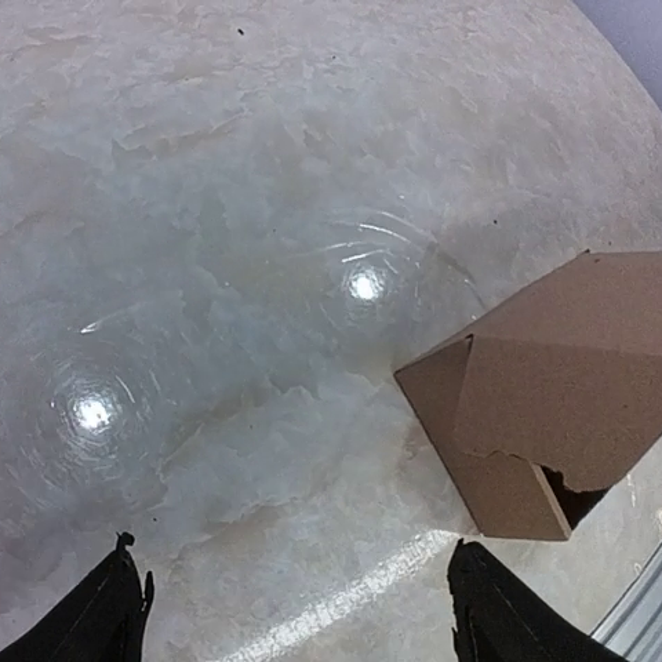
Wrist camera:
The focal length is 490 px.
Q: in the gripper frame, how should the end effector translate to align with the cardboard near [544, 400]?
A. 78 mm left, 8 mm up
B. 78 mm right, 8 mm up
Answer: B
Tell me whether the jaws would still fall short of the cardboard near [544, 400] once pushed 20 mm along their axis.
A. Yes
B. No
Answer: A
